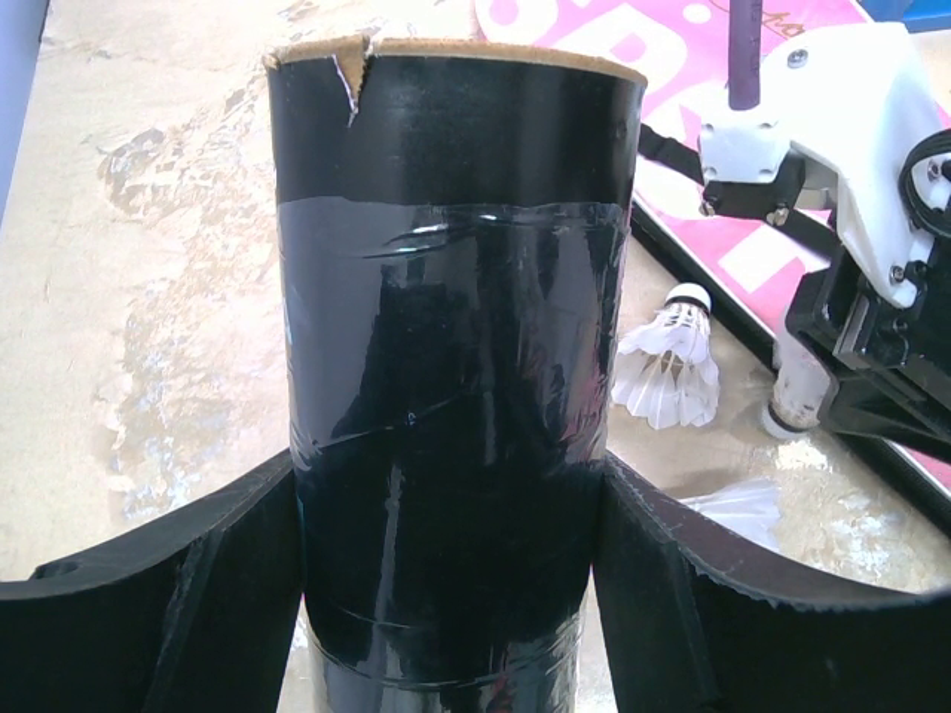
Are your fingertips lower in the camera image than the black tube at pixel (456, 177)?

Yes.

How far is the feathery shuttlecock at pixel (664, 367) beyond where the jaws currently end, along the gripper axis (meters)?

0.140 meters.

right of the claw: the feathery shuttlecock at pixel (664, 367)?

Yes.

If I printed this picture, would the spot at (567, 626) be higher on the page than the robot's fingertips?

No.

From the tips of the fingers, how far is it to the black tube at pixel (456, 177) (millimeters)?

84 millimeters.

